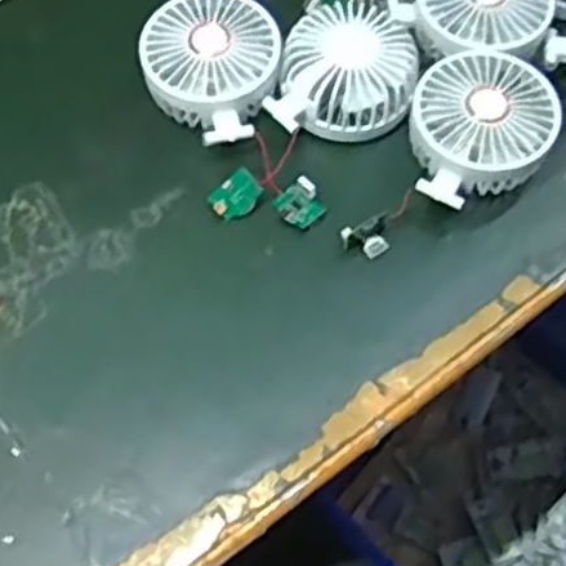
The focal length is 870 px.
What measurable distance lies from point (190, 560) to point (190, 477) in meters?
0.044

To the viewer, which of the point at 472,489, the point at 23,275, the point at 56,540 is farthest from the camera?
the point at 472,489

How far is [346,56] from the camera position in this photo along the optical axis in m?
0.545

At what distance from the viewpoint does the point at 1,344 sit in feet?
1.676

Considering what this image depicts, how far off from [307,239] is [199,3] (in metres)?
0.171

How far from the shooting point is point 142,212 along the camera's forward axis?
0.546m

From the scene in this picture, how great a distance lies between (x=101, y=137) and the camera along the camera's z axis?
564 mm

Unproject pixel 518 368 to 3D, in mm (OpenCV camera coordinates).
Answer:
(311, 112, 1156)

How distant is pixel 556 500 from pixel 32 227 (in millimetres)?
773

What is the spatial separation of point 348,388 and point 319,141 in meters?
0.165

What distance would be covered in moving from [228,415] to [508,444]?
2.345 ft

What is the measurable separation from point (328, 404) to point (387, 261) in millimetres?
100

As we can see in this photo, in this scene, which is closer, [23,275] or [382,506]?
[23,275]

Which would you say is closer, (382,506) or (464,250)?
(464,250)

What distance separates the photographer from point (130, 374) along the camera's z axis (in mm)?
508

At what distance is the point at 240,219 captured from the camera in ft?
1.772

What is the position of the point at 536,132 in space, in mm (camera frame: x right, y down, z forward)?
(151, -89, 522)

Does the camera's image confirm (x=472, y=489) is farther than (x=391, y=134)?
Yes

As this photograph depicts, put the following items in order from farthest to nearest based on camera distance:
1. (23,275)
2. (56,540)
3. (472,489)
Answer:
(472,489)
(23,275)
(56,540)

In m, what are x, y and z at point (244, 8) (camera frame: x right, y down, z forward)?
(-0.025, -0.174, 0.556)

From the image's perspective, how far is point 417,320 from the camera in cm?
53.4

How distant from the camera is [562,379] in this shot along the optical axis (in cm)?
112.6

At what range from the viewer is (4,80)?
0.586 m
